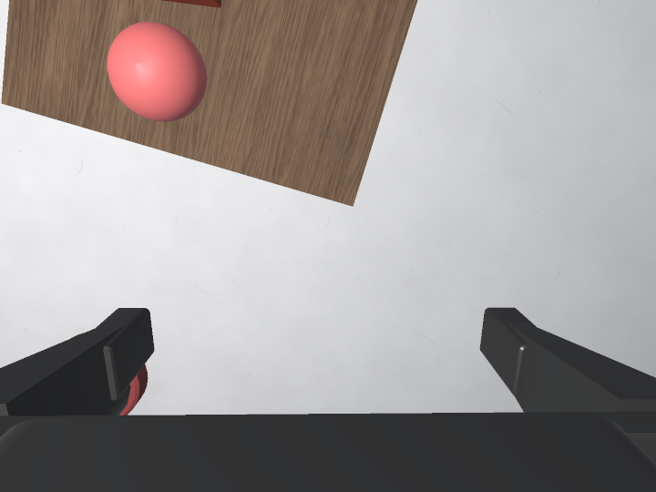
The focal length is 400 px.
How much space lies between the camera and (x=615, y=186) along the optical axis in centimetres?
34.9

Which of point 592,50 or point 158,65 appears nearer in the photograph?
point 158,65

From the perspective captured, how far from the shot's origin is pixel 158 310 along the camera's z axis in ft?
1.246

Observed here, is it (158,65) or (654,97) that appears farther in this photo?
(654,97)

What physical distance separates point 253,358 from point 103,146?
0.762 feet

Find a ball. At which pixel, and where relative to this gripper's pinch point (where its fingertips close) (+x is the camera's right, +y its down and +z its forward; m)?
[157, 71], offset (-0.109, -0.139, 0.143)

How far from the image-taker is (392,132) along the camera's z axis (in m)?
0.337

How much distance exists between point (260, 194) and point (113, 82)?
0.133 metres

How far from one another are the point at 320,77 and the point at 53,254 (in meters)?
0.284

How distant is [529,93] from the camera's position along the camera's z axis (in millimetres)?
329

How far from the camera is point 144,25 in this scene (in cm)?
26.8

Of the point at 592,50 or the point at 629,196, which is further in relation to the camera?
the point at 629,196

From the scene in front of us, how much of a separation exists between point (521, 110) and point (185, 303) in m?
0.339

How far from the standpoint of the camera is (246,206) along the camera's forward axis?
1.161 feet

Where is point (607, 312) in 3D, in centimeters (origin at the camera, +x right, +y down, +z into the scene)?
(26.2, 6.2, 38.0)

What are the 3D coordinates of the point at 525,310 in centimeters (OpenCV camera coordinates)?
(18.5, 6.0, 37.9)

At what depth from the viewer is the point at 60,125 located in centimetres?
33.6

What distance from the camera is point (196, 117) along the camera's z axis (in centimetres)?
33.4
